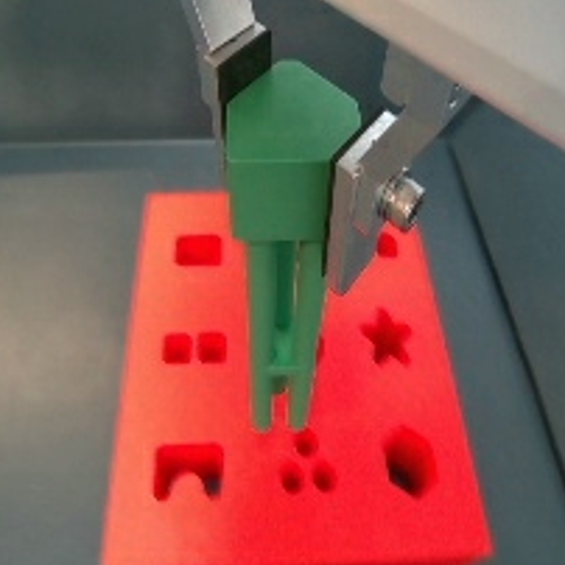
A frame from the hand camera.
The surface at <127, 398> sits 0.286 m from the camera.
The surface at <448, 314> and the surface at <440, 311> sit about 0.008 m from each other.
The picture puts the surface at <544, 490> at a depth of 0.327 m.
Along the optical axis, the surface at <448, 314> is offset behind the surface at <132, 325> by 0.086 m.
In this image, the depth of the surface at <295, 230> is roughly 0.142 m.
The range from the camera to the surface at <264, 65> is 0.144 m.
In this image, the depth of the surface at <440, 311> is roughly 0.398 m.
